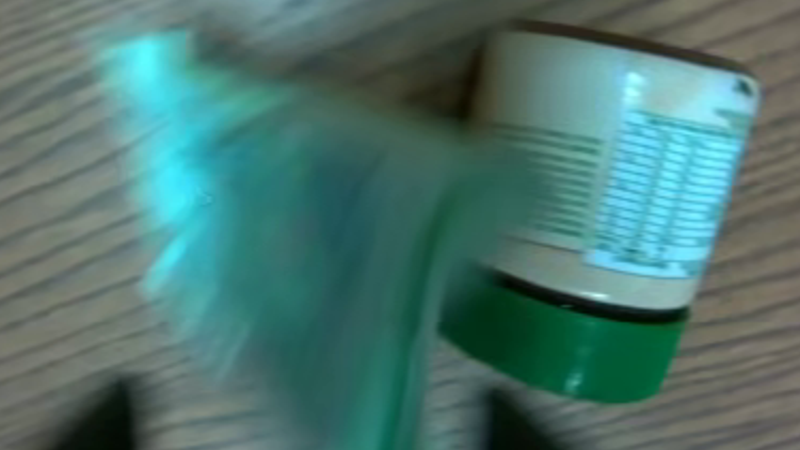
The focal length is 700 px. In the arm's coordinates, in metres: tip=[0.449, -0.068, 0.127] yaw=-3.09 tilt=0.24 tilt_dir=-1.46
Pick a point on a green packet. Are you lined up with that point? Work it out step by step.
Green packet: pixel (329, 205)
Going straight down, the gripper lands at: (323, 195)
Gap right in the image ≈ 0.002 m
Gap up in the image ≈ -0.004 m
Image right, in the arm's axes = (cos(yaw), sin(yaw)) = (cos(-3.09), sin(-3.09)) = (-0.999, -0.052)
Image up, in the arm's axes = (-sin(yaw), cos(yaw)) = (0.052, -0.999)
Move = gap right × image right + gap up × image up = 0.002 × (-0.999, -0.052) + (-0.004) × (0.052, -0.999) = (-0.002, 0.004) m
Goal = tip + move = (0.449, -0.068) + (-0.002, 0.004) = (0.447, -0.064) m
Distance to move = √((-0.002)² + 0.004²) = 0.004 m
Lined up (within 0.02 m)? 0.004 < 0.02, so yes
